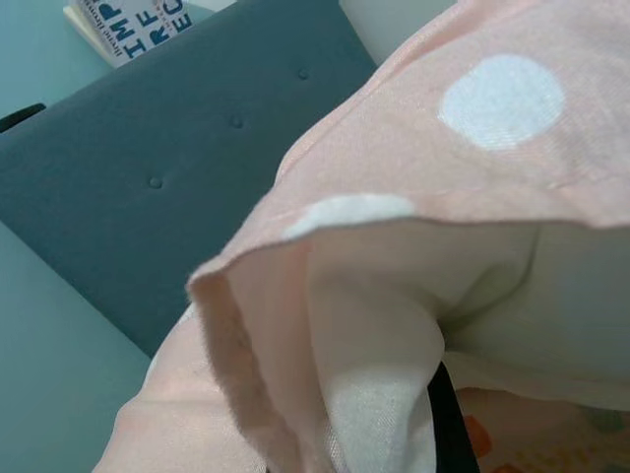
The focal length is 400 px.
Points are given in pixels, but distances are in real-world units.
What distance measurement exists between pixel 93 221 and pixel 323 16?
2.158 ft

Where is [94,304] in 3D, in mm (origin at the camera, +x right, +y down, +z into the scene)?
(-385, 126, 694)

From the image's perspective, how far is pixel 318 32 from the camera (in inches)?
35.44

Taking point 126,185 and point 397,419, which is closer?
point 397,419

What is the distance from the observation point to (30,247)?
665 millimetres

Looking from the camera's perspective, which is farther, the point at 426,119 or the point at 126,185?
the point at 126,185

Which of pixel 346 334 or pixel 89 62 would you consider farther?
pixel 89 62

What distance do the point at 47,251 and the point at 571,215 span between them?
785mm

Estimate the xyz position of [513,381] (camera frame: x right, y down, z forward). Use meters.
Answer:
(0.047, 0.035, 0.093)

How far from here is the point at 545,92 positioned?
0.07m

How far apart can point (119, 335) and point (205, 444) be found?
0.78 m

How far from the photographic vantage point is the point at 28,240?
2.176 ft

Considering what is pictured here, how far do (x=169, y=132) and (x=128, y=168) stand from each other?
0.345ft

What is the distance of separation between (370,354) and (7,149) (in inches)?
30.17

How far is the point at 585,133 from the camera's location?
0.206 feet

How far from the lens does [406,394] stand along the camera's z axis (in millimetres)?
66

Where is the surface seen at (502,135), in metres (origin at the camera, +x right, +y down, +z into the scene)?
(0.031, -0.016, 0.067)

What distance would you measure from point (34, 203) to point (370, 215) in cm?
76.1

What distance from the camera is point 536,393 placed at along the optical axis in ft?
0.31

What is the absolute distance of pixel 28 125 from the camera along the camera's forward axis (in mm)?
621

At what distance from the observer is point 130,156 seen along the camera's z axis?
73.0 centimetres
